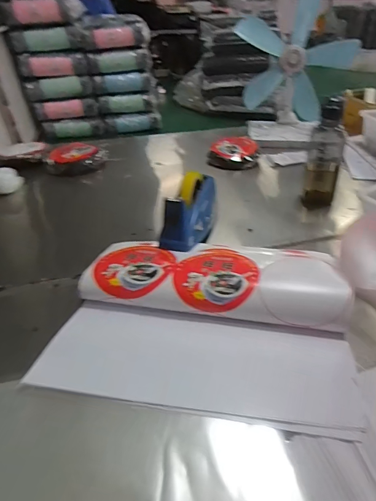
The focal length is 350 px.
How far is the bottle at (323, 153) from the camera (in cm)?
85.9
